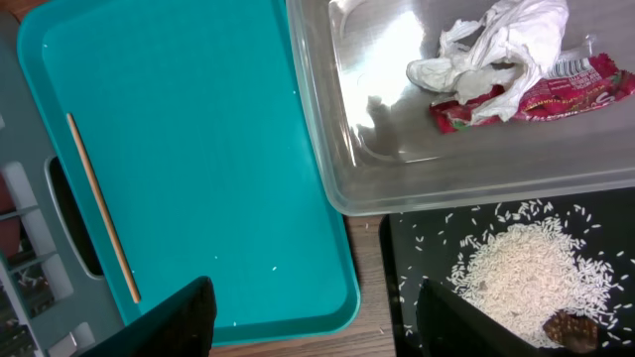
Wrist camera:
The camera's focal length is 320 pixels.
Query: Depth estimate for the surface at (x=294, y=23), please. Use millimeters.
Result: Approx. 205 millimeters
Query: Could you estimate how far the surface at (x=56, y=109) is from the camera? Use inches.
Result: Approx. 14.3 inches
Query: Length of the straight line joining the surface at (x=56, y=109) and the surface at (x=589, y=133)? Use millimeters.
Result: Approx. 534 millimeters
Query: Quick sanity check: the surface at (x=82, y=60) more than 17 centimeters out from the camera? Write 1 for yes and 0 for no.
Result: 1
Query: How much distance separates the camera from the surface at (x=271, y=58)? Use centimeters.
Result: Approx. 30.8 centimeters
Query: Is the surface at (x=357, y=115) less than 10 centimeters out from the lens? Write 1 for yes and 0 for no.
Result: 0
